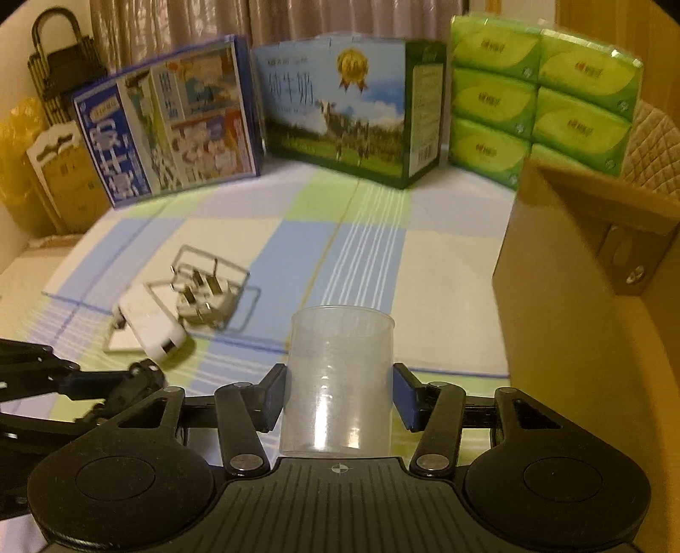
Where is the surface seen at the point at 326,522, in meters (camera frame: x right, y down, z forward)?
(-0.002, 0.037, 0.043)

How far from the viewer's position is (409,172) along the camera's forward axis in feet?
1.271

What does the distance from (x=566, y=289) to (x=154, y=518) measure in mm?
180

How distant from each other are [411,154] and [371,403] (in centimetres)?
34.2

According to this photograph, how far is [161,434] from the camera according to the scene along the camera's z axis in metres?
0.061

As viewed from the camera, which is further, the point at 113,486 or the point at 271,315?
the point at 271,315

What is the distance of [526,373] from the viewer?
0.582 feet

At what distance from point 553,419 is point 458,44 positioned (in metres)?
0.459

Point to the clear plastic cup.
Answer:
(338, 383)

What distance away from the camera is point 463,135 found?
402mm

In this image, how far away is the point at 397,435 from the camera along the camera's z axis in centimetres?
18.5

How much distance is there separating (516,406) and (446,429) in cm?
2.5

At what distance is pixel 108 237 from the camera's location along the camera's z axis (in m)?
0.389

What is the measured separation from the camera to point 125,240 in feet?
1.234

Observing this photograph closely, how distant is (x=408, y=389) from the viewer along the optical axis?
0.110 m

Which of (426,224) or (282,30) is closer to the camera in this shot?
(426,224)

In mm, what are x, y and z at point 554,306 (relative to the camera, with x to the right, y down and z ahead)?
(118, 6, 145)

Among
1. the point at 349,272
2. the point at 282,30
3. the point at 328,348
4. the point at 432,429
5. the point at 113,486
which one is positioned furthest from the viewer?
the point at 282,30
